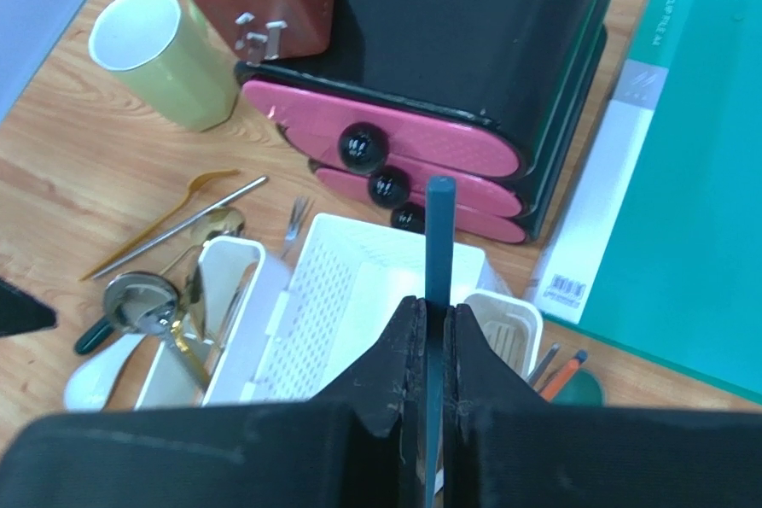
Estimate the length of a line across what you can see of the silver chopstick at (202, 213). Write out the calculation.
Actual size: about 19.1 cm
Edges: (90, 278), (267, 177)
Apparent size = sqrt((267 - 90)^2 + (278 - 177)^2) = 204 px
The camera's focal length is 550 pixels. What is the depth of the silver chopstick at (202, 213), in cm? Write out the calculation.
Distance from the camera = focal length * actual size / apparent size = 550 * 19.1 / 204 = 51.5 cm
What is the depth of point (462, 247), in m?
0.350
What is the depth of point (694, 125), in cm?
43.7
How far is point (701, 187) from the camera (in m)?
0.420
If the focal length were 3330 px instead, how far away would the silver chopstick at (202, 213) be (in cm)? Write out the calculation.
Distance from the camera = focal length * actual size / apparent size = 3330 * 19.1 / 204 = 311.8 cm
